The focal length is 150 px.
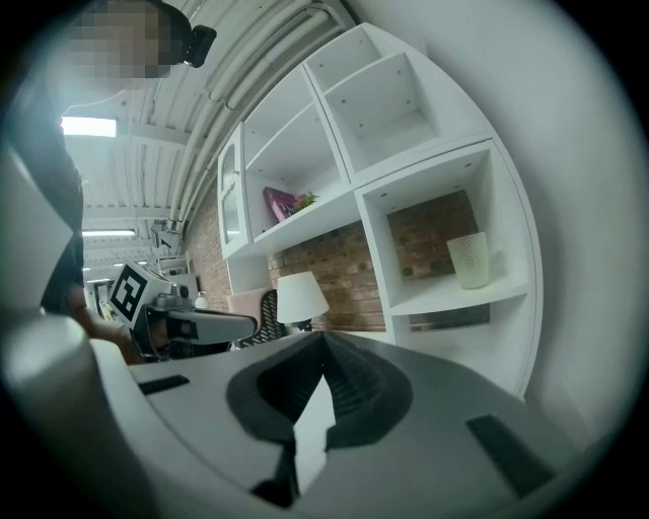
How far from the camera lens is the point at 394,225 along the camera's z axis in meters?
0.533

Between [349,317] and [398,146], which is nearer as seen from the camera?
[398,146]

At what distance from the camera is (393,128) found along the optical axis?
0.419 m

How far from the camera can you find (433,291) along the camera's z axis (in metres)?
0.291

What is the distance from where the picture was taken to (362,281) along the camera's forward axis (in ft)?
2.038

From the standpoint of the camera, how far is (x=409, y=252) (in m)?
0.513

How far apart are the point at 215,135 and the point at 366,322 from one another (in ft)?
6.107

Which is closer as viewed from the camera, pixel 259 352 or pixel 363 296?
pixel 259 352

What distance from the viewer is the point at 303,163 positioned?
603mm

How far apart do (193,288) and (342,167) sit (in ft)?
9.724

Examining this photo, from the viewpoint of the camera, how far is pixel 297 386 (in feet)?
0.241

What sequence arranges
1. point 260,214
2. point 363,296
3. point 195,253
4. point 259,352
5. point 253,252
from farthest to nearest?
point 195,253, point 253,252, point 363,296, point 260,214, point 259,352

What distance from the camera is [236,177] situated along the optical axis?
0.549 metres

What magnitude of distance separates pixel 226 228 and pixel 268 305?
0.431 m

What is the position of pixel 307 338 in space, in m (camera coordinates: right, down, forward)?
(-0.012, 0.054, 0.096)

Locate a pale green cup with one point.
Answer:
[469,262]

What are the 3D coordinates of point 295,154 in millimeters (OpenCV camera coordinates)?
(-116, -410, 535)

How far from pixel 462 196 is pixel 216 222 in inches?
80.35
